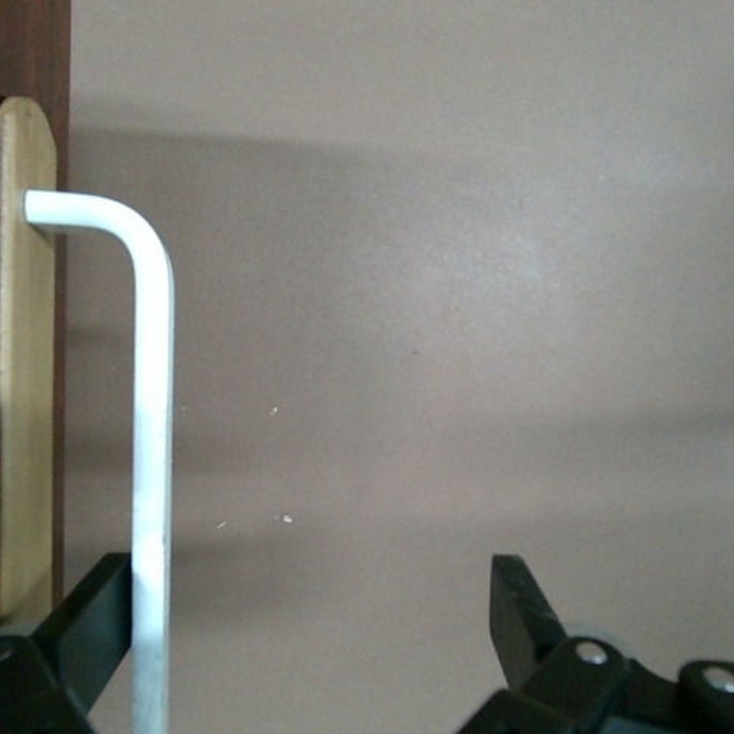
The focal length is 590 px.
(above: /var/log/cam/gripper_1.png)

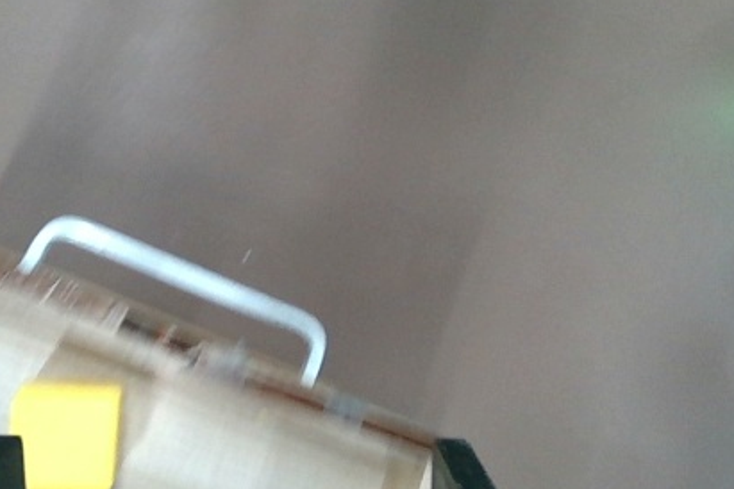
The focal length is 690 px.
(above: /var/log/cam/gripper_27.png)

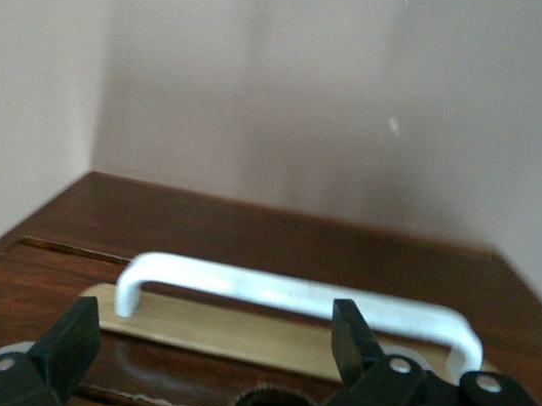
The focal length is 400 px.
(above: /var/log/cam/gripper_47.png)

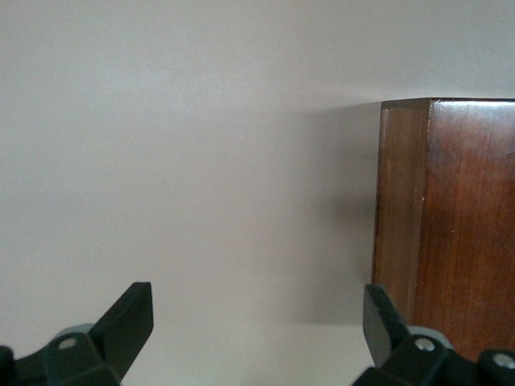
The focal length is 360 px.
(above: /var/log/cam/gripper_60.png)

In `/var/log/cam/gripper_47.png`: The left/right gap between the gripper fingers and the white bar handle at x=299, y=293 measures 37 mm right.
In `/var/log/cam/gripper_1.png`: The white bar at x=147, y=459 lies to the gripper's left.
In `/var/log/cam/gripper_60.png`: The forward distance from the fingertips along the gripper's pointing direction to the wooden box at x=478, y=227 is 249 mm.
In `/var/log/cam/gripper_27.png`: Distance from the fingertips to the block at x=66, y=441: 220 mm.
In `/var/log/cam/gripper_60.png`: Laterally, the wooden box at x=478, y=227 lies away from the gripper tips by 239 mm right.
